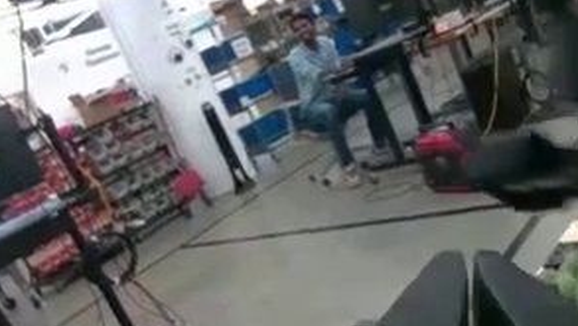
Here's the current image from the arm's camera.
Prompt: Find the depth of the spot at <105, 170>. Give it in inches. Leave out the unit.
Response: 229.0

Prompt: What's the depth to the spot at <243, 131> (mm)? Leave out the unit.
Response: 6343

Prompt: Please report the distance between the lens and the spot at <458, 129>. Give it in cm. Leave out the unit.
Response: 426.1

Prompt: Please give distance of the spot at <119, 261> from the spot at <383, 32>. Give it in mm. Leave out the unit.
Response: 2724

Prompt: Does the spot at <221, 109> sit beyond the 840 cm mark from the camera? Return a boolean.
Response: false

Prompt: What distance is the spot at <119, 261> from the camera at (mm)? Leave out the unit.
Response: 4010

